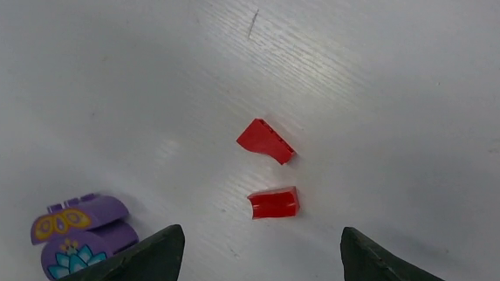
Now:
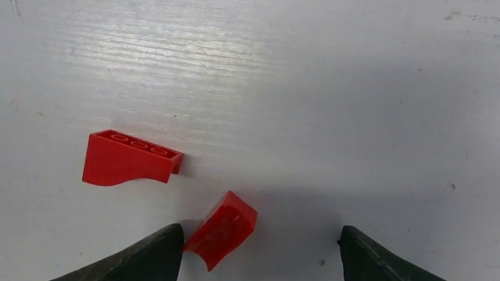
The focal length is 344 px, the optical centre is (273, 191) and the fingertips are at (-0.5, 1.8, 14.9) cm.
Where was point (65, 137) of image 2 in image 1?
[234, 110]
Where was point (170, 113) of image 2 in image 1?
[301, 126]
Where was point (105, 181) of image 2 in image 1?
[249, 147]
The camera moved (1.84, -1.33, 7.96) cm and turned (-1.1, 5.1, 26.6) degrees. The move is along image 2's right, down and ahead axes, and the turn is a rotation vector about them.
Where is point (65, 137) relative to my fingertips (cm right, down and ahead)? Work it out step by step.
Same point in image 1: (234, 110)
Lens distortion: small
With the camera's turn undone = (234, 110) rotated by (1.1, -5.1, -26.6) degrees = (169, 135)
Disparity in x = 169 − 65 = 104 px
Pixels from centre = 169 − 273 = -104 px
Depth = (focal length × move right − pixels from centre × move ahead) / disparity = (344 × 1.84 − (-104) × 7.96) / 104 = (632.96 − (-827.84)) / 104 = 1460.8 / 104 = 14.0 cm
Right of the camera = (x − centre x) × depth / focal length = (65 − 273) × 14.0 / 344 = -8.5 cm
Down from the camera = (y − centre y) × depth / focal length = (137 − 191) × 14.0 / 344 = -2.2 cm
From the fingertips = (right, down, depth) − fingertips = (-8.5, -2.2, 14.0) − (-0.5, 1.8, 14.9) = (-8.0, -4.0, -0.9) cm
Would closing now pinch that exact spot? no
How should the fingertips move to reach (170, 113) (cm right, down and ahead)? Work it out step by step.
Same point in image 1: (301, 126)
Lens distortion: small
With the camera's turn undone = (301, 126) rotated by (1.1, -5.1, -26.6) degrees = (238, 121)
Disparity in x = 238 − 170 = 68 px
Pixels from centre = 238 − 273 = -35 px
Depth = (focal length × move right − pixels from centre × move ahead) / disparity = (344 × 1.84 − (-35) × 7.96) / 68 = (632.96 − (-278.6)) / 68 = 911.56 / 68 = 13.4 cm
Right of the camera = (x − centre x) × depth / focal length = (170 − 273) × 13.4 / 344 = -4.0 cm
Down from the camera = (y − centre y) × depth / focal length = (113 − 191) × 13.4 / 344 = -3.0 cm
From the fingertips = (right, down, depth) − fingertips = (-4.0, -3.0, 13.4) − (-0.5, 1.8, 14.9) = (-3.5, -4.8, -1.5) cm
Would closing now pinch that exact spot? no
